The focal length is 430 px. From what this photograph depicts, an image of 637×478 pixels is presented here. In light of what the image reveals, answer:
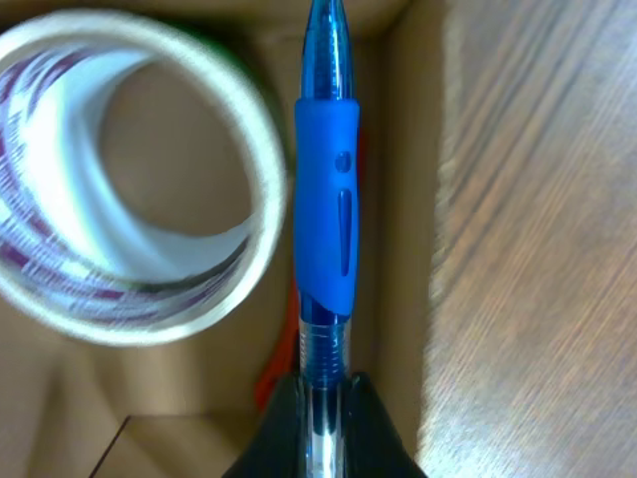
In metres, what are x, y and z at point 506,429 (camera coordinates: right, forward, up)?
(0.103, 0.232, -0.104)

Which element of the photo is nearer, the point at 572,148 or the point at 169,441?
the point at 572,148

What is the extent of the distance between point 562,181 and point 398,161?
74 mm

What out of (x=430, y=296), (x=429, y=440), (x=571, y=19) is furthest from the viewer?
(x=429, y=440)

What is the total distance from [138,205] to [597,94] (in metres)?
0.205

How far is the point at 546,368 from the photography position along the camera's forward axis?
8.64 inches

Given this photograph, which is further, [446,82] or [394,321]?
[394,321]

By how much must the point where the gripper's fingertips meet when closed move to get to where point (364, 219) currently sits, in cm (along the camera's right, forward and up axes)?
(1.9, 10.1, 4.3)

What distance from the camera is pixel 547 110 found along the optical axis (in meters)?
0.180

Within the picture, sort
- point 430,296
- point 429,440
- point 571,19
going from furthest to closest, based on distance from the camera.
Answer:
point 429,440 > point 430,296 > point 571,19

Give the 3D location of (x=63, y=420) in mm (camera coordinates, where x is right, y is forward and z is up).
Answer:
(-137, 233, -98)

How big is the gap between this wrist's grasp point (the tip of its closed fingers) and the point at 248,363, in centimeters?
13.5

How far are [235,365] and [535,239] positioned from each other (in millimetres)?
159

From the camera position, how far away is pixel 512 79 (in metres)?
0.177

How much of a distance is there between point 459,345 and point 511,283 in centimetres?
4.1

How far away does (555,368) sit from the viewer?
21.9 cm

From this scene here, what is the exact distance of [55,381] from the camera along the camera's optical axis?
226 mm

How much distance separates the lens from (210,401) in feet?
0.751

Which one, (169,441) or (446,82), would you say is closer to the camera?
(446,82)

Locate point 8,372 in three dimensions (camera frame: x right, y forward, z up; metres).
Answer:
(-0.160, 0.225, -0.069)

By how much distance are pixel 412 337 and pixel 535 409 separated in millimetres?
83

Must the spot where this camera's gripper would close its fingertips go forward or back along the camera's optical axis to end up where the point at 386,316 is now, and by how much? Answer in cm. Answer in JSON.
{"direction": "forward", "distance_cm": 11.6}

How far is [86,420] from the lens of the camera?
233 millimetres

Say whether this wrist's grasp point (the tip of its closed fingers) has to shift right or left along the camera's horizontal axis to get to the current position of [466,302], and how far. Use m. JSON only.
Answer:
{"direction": "right", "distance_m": 0.071}

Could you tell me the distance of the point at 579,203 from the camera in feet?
0.632

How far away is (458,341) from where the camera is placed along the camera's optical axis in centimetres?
21.5

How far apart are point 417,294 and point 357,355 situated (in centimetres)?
4.4
